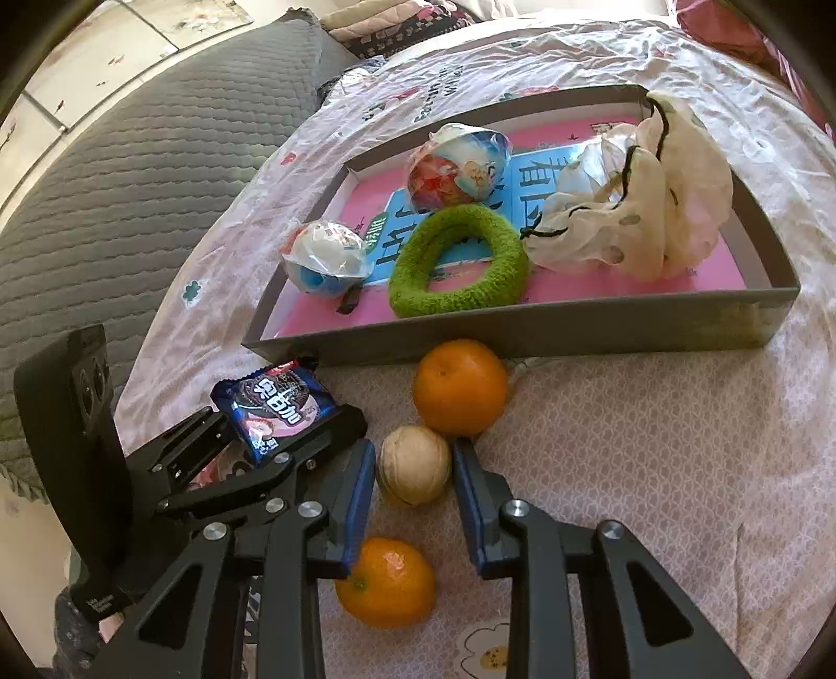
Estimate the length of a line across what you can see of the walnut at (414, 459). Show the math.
Physical size ≈ 3.0 cm
Opposite edges: (414, 425), (414, 506)
Size in the image = 506 − 425 = 81 px
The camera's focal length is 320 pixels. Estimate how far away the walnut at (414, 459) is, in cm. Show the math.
Depth = focal length × physical size / size in the image = 320 × 3.0 / 81 = 11.9 cm
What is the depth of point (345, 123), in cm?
44.7
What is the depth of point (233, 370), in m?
0.25
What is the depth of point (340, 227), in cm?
18.7
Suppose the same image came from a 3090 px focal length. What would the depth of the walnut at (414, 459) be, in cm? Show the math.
Depth = focal length × physical size / size in the image = 3090 × 3.0 / 81 = 114.4 cm
